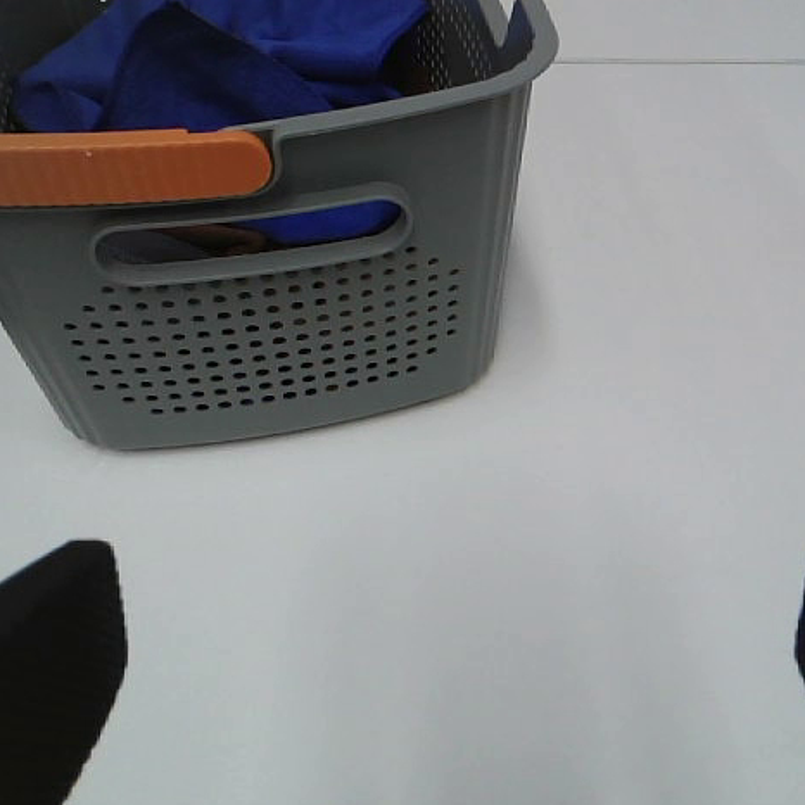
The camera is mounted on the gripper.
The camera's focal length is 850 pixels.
Input: The grey perforated basket at (278, 329) is fixed in place; which horizontal direction should the orange handle at (88, 166) be shifted to reach it?
Output: right
Input: Is the royal-blue towel at (244, 57) on the right-hand or left-hand side of the orange handle at (88, 166) in this picture?
Output: right
Input: If someone dragged the orange handle at (88, 166) to the royal-blue towel at (244, 57), would that drag bring the object closer to the camera or farther from it?
Output: farther
Input: In the image, is the royal-blue towel at (244, 57) up or down from the grey perforated basket at (278, 329)?
Output: up
